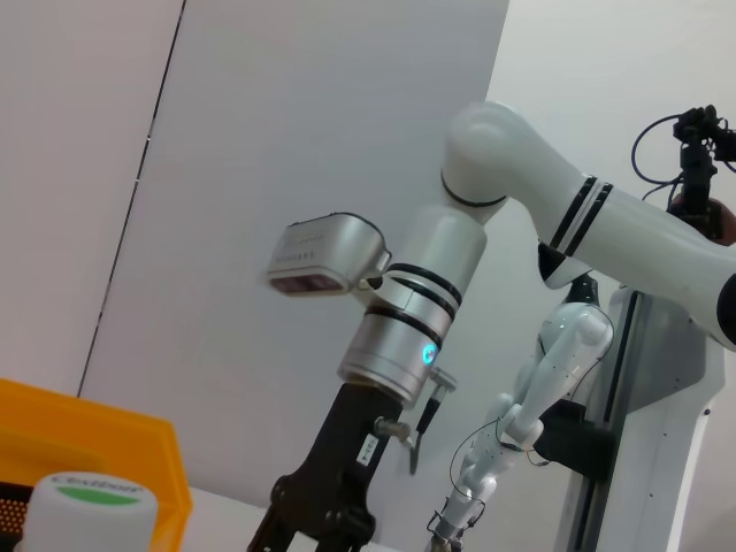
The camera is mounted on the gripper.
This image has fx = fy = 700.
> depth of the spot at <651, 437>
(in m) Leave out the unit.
1.818
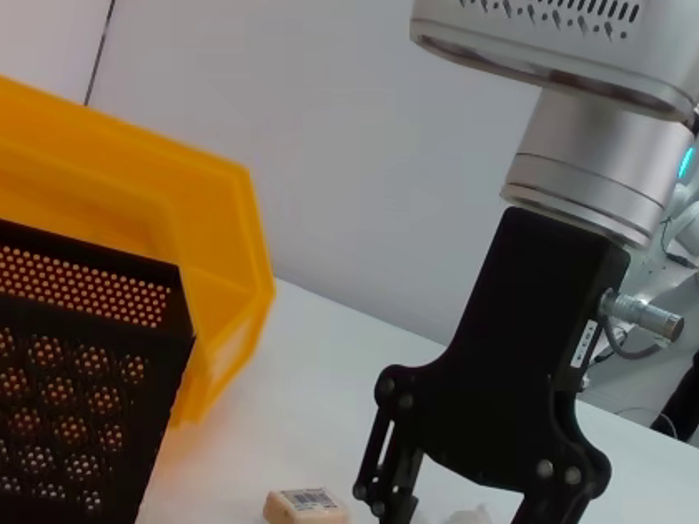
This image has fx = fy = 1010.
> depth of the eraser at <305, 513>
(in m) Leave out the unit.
0.424
